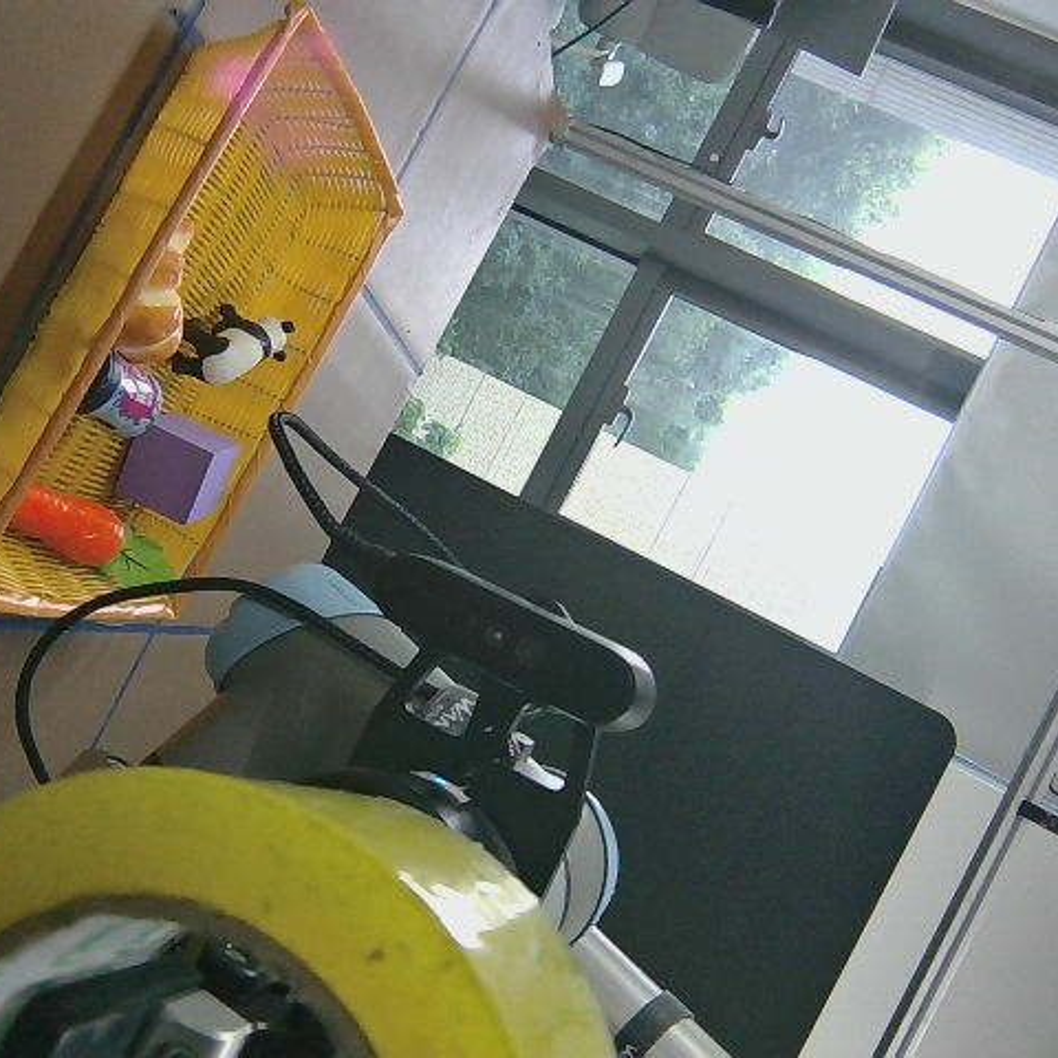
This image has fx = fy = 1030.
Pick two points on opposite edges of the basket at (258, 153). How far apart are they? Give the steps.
True size ≈ 40.2 cm
Opposite edges: (29, 613), (338, 58)
Size in pixels = √((338 − 29)² + (613 − 58)²) = 635 px
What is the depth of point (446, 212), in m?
1.207
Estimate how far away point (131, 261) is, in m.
0.592
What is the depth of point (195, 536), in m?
0.826
